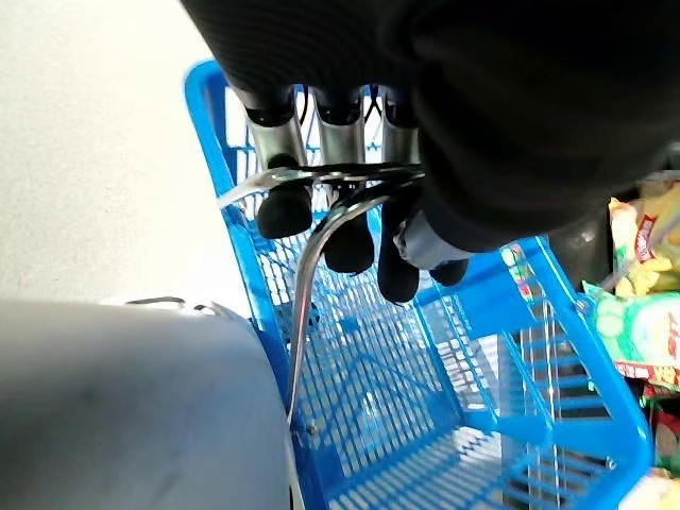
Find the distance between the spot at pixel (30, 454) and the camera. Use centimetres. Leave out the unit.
6.0

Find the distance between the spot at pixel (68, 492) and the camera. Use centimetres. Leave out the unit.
6.3

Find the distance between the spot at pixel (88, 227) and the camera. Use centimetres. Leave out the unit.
65.1

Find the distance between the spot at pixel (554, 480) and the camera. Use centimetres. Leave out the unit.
31.8

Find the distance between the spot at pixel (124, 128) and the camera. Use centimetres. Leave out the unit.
69.9

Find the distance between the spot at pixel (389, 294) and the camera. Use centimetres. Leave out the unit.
14.3

